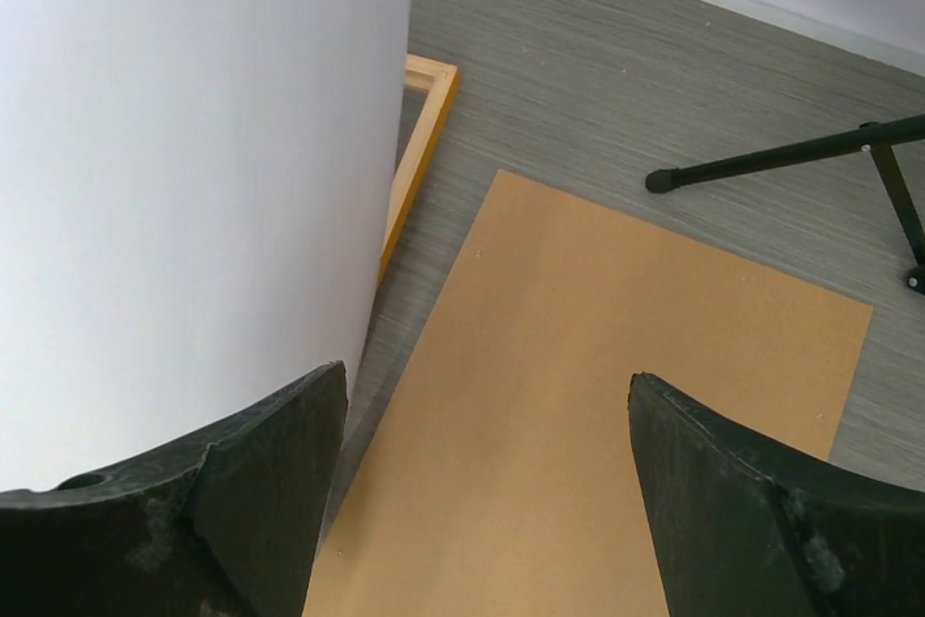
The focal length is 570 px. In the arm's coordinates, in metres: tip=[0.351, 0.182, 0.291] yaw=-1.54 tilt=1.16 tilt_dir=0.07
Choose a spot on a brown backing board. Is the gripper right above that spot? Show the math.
Brown backing board: at (488, 536)
Spot straight below the gripper: (518, 440)
Gap right in the picture ≈ -0.021 m
Gap up in the picture ≈ -0.065 m
Picture right, in the arm's axes = (cos(yaw), sin(yaw)) = (cos(-1.54), sin(-1.54)) = (0.031, -1.000)
Picture up, in the arm's axes = (-sin(yaw), cos(yaw)) = (1.000, 0.031)
Move = gap right × picture right + gap up × picture up = -0.021 × (0.031, -1.000) + (-0.065) × (1.000, 0.031) = (-0.066, 0.019) m
Target = tip + move = (0.351, 0.182) + (-0.066, 0.019) = (0.285, 0.201) m
Distance to move = √((-0.066)² + 0.019²) = 0.069 m
Lined up (within 0.02 m)? 0.069 ≥ 0.02, so no
